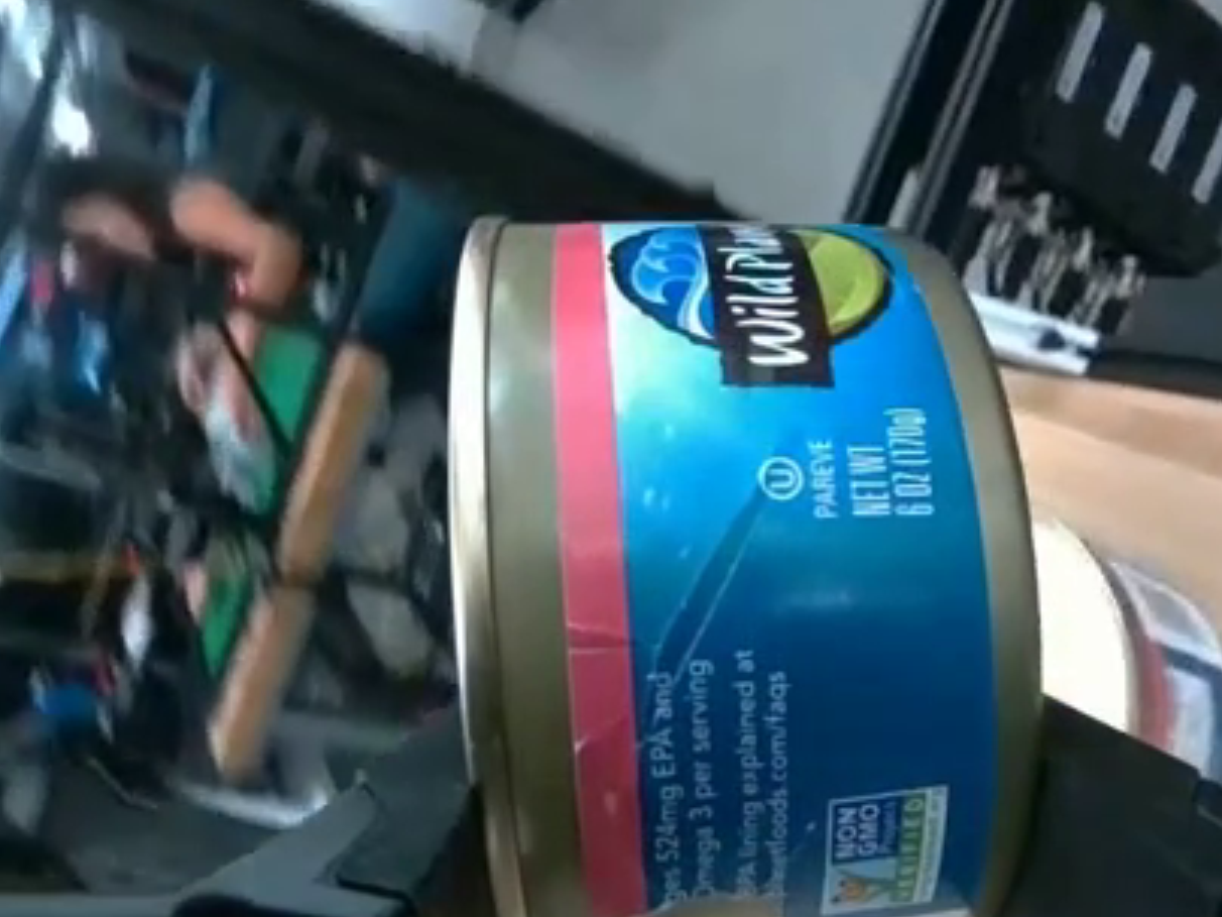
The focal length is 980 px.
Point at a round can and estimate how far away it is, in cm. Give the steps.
Location: (745, 591)
Endpoints: (459, 621), (1033, 585)
Size in the image = √((1033 − 459)² + (621 − 585)²) = 575 px
Physical size ≈ 4.6 cm
Depth = focal length × physical size / size in the image = 980 × 4.6 / 575 = 7.8 cm
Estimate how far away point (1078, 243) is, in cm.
55.2
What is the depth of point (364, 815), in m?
0.069
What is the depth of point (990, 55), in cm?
48.2
